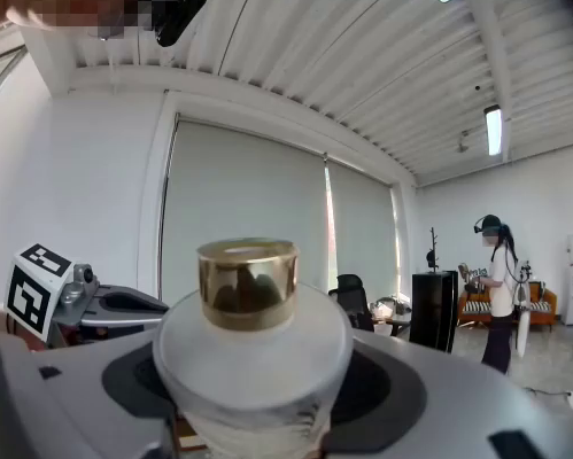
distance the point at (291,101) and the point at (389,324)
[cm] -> Somewhere around 258.1 cm.
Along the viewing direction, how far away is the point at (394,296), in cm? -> Maybe 285.9 cm.
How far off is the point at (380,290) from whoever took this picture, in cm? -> Its depth is about 259.6 cm.
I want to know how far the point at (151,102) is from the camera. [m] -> 1.052 m or so.
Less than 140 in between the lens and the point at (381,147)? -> Yes
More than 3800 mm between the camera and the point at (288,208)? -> No
